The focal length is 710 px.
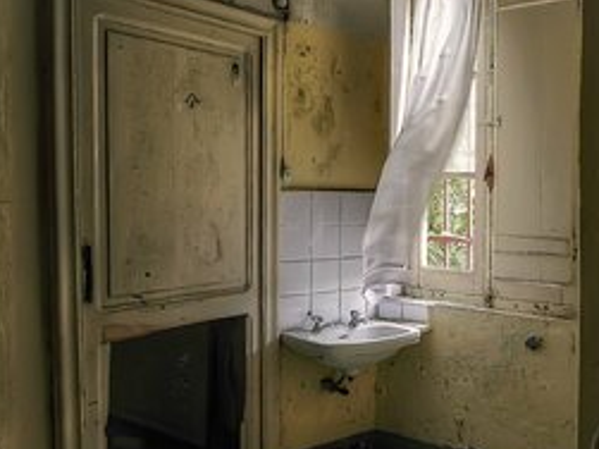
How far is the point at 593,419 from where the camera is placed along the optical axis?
2.07 m

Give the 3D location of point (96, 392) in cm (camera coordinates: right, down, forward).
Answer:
(-63, 55, 243)

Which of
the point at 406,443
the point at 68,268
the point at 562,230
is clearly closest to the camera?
the point at 68,268

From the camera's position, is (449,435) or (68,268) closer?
(68,268)

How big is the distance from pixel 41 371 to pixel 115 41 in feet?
3.46

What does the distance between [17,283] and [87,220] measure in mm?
269

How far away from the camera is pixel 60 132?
2311mm

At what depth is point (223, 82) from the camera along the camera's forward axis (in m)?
2.80

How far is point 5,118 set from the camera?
7.38ft

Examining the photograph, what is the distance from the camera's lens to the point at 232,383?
2953 mm

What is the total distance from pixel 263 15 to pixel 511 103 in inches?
42.3

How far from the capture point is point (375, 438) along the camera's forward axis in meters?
3.43

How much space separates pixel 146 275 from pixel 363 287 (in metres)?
1.09

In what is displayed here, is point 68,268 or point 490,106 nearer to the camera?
point 68,268

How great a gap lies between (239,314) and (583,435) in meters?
1.41

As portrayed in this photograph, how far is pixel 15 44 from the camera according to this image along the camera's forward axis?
2.27 metres

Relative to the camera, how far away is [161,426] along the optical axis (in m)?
3.08

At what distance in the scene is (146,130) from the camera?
101 inches

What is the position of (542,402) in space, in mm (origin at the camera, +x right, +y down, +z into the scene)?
(1003, 736, 2762)

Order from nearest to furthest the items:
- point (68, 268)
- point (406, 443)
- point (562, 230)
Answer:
point (68, 268)
point (562, 230)
point (406, 443)

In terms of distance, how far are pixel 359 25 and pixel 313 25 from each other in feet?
0.86

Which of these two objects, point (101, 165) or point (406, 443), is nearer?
point (101, 165)

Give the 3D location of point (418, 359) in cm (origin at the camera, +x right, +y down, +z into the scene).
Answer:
(57, 64, 326)
